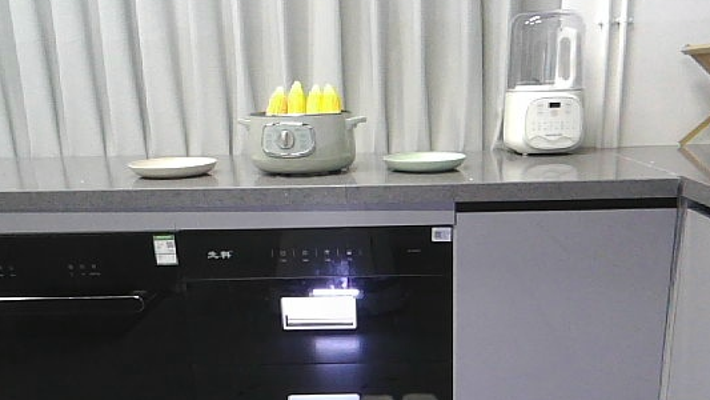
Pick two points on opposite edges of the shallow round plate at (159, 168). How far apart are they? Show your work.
Real size ~ 18.4 cm
Endpoints: (128, 168), (213, 168)
Size in the image = 213 - 128 = 85 px
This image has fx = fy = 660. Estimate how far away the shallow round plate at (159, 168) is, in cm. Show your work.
Depth = focal length * real size / size in the image = 660 * 18.4 / 85 = 142.9 cm
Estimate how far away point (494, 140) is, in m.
1.937
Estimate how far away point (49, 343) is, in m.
1.463
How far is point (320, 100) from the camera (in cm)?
159.1
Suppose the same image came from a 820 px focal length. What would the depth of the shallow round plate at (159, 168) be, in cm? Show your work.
Depth = focal length * real size / size in the image = 820 * 18.4 / 85 = 177.5 cm
